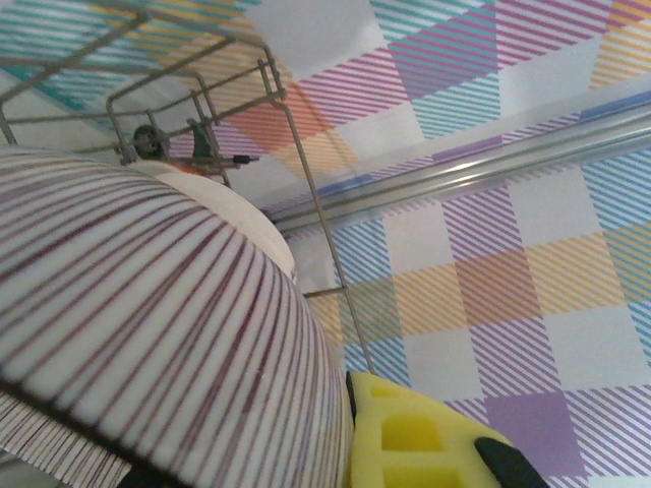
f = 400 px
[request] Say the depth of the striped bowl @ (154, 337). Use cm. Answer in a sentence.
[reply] In camera coordinates, the striped bowl @ (154, 337) has a depth of 4.9 cm.
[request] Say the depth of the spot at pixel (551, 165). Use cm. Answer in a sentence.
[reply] In camera coordinates, the spot at pixel (551, 165) has a depth of 51.3 cm.
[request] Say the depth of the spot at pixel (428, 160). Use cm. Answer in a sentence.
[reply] In camera coordinates, the spot at pixel (428, 160) has a depth of 54.1 cm.
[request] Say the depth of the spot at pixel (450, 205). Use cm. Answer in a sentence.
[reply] In camera coordinates, the spot at pixel (450, 205) has a depth of 56.2 cm.
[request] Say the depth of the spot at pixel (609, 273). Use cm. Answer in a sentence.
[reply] In camera coordinates, the spot at pixel (609, 273) has a depth of 46.5 cm.
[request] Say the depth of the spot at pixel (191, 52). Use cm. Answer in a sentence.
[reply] In camera coordinates, the spot at pixel (191, 52) has a depth of 32.5 cm.
